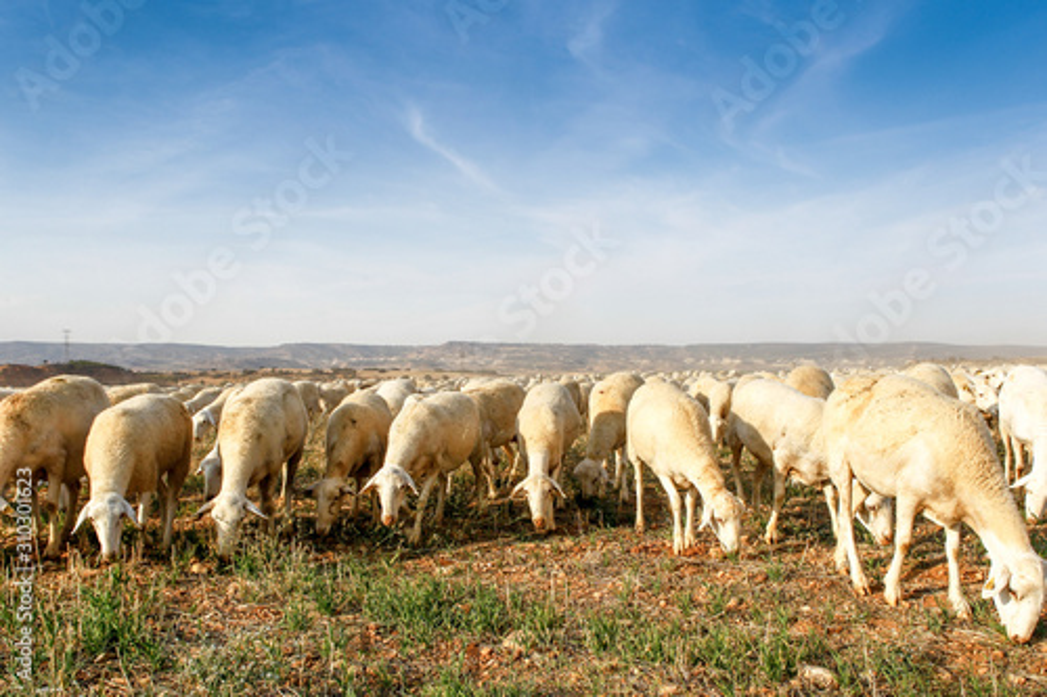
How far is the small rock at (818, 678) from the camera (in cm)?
463.1
